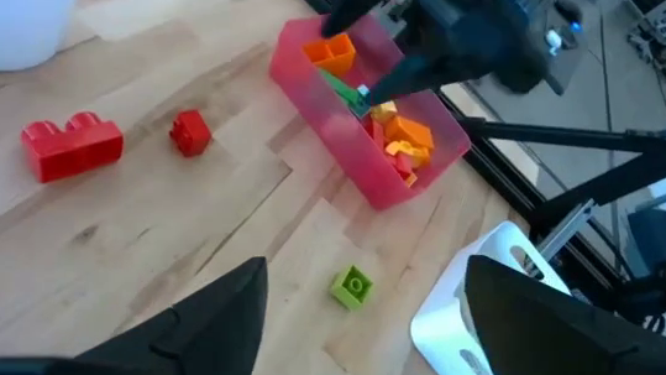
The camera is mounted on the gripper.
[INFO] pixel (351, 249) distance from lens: 44.6 cm
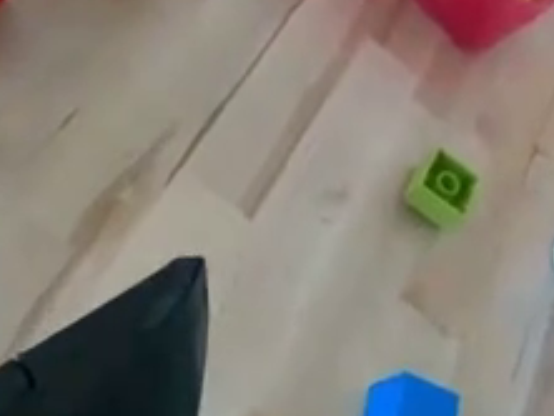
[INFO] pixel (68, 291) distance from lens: 36.1 cm
